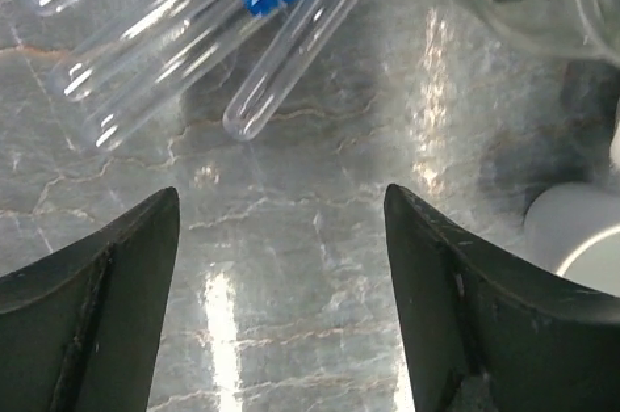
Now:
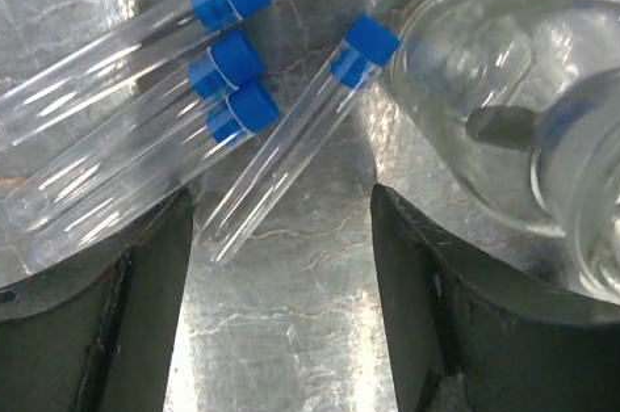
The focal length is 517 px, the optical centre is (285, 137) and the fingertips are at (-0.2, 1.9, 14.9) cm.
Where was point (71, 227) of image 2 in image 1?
[110, 100]
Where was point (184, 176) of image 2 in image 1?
[216, 51]
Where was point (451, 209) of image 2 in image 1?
[478, 92]
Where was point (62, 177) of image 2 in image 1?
[102, 51]
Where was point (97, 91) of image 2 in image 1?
out of view
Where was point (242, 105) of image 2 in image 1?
out of view
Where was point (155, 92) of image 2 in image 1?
out of view
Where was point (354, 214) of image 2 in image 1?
[379, 95]
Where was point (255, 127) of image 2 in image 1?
out of view
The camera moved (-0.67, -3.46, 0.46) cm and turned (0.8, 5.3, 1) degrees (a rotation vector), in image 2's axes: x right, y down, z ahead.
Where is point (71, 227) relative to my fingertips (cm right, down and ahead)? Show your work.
Same point in image 1: (110, 100)
Lens distortion: small
With the camera's turn undone = (110, 100) rotated by (-0.8, -5.3, -1) degrees = (54, 110)
Shift in y = 110 - 227 = -117 px
Pixels from centre = 110 - 137 = -27 px
Depth = (focal length * move down - pixels from centre * move ahead) / shift = (517 * (-3.46) - (-27) * 0.46) / (-117) = (-1788.82 - (-12.42)) / (-117) = -1776.4 / (-117) = 15.2 cm
Right of the camera = (x - centre x) * depth / focal length = (71 - 285) * 15.2 / 517 = -6.3 cm
Down from the camera = (y - centre y) * depth / focal length = (227 - 137) * 15.2 / 517 = 2.6 cm
From the fingertips = (right, down, depth) - fingertips = (-6.3, 2.6, 15.2) - (-0.2, 1.9, 14.9) = (-6.1, 0.7, 0.3) cm
If I closed now, would that point be between the fingertips? no
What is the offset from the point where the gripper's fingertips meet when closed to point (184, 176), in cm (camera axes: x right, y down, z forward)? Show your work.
Same point in image 1: (216, 51)
Lens distortion: small
With the camera's turn undone = (216, 51) rotated by (-0.8, -5.3, -1) degrees = (165, 59)
Shift in y = 59 - 176 = -117 px
Pixels from centre = 59 - 137 = -78 px
Depth = (focal length * move down - pixels from centre * move ahead) / shift = (517 * (-3.46) - (-78) * 0.46) / (-117) = (-1788.82 - (-35.88)) / (-117) = -1752.94 / (-117) = 15.0 cm
Right of the camera = (x - centre x) * depth / focal length = (184 - 285) * 15.0 / 517 = -2.9 cm
Down from the camera = (y - centre y) * depth / focal length = (176 - 137) * 15.0 / 517 = 1.1 cm
From the fingertips = (right, down, depth) - fingertips = (-2.9, 1.1, 15.0) - (-0.2, 1.9, 14.9) = (-2.7, -0.8, 0.1) cm
If I closed now, would that point be between the fingertips? maybe
